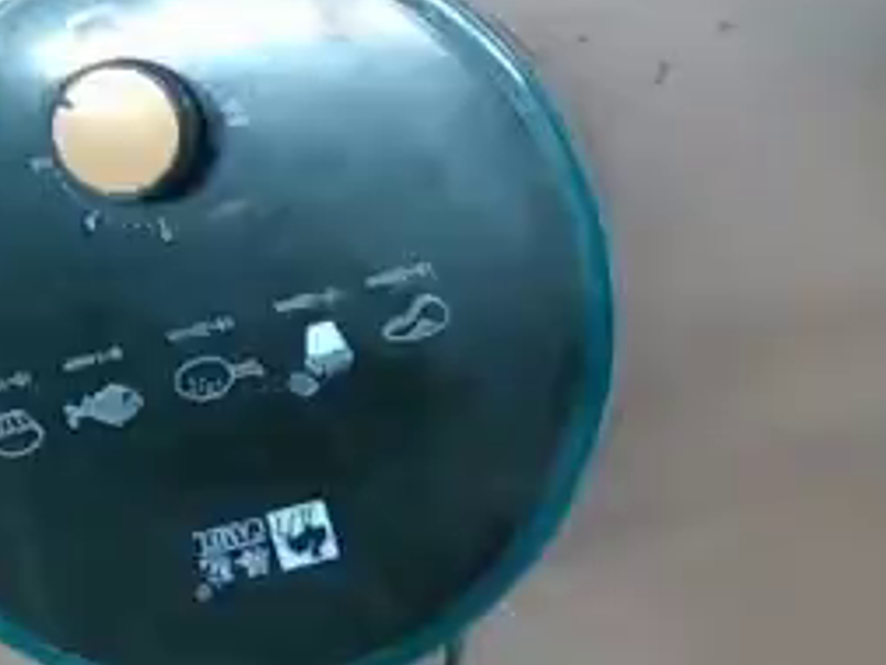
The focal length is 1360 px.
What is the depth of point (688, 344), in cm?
60.8
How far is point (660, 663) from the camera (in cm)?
62.6
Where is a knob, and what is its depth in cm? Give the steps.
Pixel: (127, 120)
Edge pixels: (54, 129), (201, 129)
Span in the image = 201 − 54 = 147 px
Real span ≈ 3.5 cm
Depth = focal length × real span / span in the image = 1360 × 3.5 / 147 = 32.4 cm
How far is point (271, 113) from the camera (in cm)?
34.2
